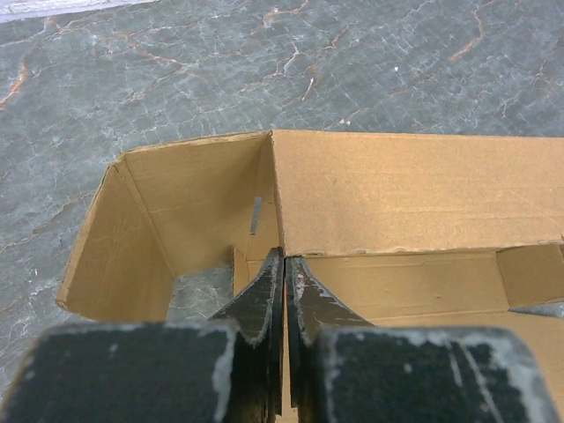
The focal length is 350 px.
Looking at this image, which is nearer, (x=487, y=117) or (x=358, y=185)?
(x=358, y=185)

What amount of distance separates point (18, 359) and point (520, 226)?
13.50 inches

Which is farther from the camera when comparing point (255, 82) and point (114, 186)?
point (255, 82)

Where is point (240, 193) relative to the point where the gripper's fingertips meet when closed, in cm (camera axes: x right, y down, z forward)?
(-2.5, -3.0, 5.4)

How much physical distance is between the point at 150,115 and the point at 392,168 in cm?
27.0

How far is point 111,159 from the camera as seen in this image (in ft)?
1.05

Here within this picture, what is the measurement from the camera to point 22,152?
1.009 feet

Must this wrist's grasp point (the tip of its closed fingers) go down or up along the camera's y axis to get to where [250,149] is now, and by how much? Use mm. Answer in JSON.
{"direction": "up", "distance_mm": 49}

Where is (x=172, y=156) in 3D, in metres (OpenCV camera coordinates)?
(-0.056, -0.026, 0.166)

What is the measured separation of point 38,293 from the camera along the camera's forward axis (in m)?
0.27

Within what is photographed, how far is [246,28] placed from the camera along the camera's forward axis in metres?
0.40

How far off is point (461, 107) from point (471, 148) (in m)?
0.28

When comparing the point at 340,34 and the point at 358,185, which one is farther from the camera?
the point at 340,34

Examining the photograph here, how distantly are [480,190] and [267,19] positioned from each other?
13.59 inches

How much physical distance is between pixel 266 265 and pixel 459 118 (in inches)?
14.94

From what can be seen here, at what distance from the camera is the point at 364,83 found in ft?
1.31

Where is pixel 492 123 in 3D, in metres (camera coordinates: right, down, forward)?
(0.249, -0.106, 0.413)

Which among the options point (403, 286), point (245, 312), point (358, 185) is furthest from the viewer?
point (403, 286)

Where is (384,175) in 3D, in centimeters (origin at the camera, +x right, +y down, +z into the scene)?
(4.4, -1.6, 15.6)

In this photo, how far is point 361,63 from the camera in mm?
410

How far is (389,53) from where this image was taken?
42.3 centimetres

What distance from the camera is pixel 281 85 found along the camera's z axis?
0.38 meters

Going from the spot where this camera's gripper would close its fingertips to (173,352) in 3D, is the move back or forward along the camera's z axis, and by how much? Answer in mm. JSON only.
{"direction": "back", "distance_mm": 116}

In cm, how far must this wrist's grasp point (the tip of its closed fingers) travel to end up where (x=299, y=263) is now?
2.8

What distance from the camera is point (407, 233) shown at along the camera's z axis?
0.471 feet

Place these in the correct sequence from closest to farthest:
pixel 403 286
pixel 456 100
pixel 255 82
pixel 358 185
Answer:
pixel 358 185 → pixel 403 286 → pixel 255 82 → pixel 456 100

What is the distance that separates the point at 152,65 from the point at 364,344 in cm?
39.5
